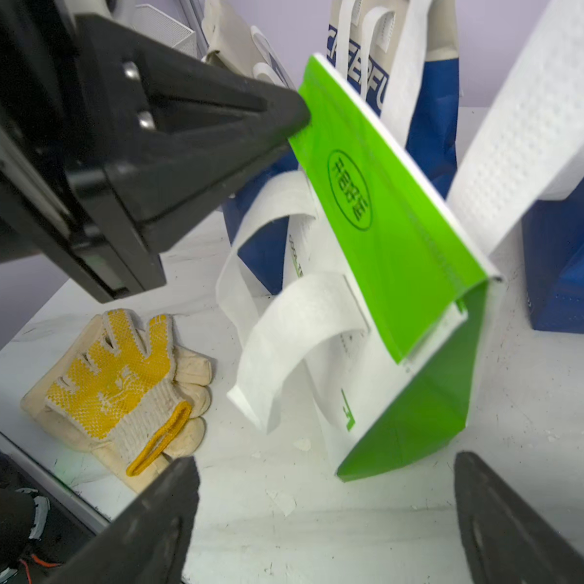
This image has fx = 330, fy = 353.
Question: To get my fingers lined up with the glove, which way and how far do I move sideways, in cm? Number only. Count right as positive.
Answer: -22.8

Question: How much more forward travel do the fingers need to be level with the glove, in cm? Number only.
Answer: 22.1

